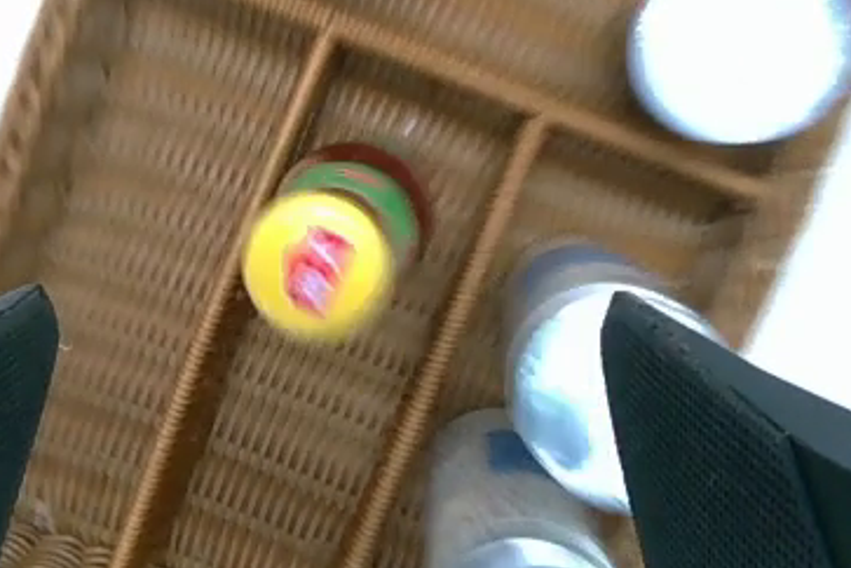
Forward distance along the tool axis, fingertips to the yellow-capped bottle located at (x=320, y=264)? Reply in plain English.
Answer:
4 centimeters forward.
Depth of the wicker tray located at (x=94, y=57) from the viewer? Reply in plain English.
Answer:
38 centimeters.
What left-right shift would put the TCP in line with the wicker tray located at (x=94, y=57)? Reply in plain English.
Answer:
Probably 11 centimeters left.
